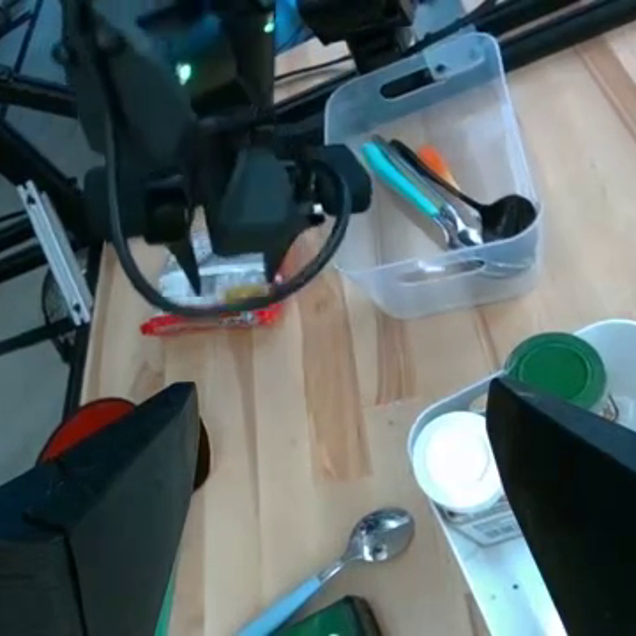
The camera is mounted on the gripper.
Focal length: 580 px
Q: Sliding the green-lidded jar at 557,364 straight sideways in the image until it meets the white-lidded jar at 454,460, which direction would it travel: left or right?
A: Left
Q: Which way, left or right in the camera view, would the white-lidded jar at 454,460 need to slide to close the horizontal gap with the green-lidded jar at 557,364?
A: Right
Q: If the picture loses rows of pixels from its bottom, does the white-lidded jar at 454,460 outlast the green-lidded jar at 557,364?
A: No
